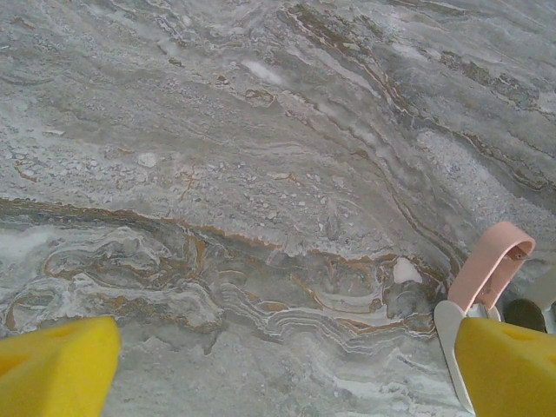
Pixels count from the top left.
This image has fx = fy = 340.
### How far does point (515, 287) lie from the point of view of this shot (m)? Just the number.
0.246

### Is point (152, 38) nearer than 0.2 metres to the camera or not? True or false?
False.

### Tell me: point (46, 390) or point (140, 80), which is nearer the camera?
point (46, 390)

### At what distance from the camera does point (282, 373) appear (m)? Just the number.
0.179

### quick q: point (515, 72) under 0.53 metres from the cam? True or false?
True.

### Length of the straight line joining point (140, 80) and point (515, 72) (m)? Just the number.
0.378

